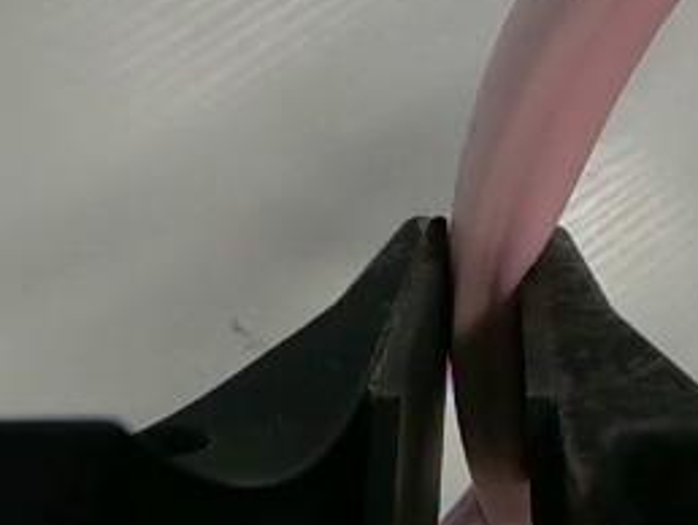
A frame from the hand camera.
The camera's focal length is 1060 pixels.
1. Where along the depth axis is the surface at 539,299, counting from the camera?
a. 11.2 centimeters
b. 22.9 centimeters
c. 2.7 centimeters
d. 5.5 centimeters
a.
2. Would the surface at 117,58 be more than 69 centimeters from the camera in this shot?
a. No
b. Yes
a.
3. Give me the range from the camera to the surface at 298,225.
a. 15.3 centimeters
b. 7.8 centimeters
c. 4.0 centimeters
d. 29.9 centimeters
d.
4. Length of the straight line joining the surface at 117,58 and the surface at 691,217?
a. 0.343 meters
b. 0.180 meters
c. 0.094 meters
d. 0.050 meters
b.
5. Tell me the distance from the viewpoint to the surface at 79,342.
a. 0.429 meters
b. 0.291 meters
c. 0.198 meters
b.
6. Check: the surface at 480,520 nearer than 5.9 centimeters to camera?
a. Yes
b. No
b.
